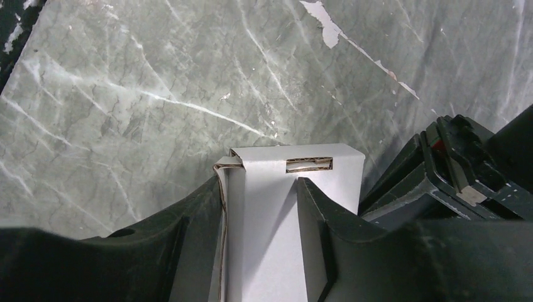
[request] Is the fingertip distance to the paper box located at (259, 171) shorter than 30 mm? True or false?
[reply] True
